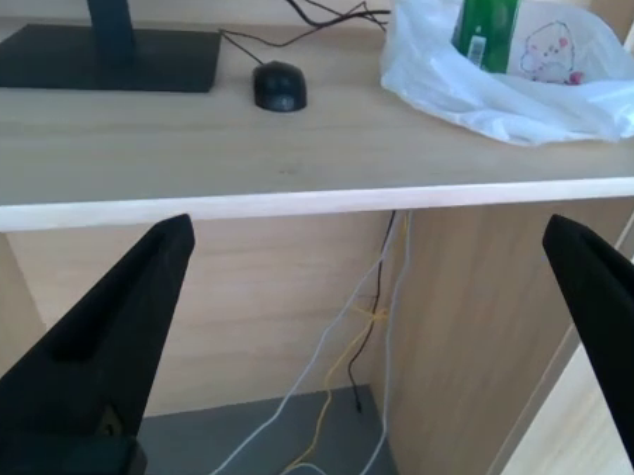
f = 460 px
Query: For this image, determine the depth of point (255, 87).
Result: 45.5 centimetres
Query: Estimate the camera's range to point (83, 86).
Result: 45.9 centimetres
Query: Which of point (515, 429) and point (577, 40) is the camera farther from?
Result: point (515, 429)
Query: How far away does point (584, 464) sit from the point where this was shot?
Result: 73.9 centimetres
Query: Work out how far point (485, 304) is from the camera's viewpoint.
Result: 70.0 centimetres
Query: Give an estimate of the distance between point (255, 87) and point (577, 40).
Result: 39.4 centimetres
Query: Estimate the camera's range to point (515, 392).
Result: 64.3 centimetres
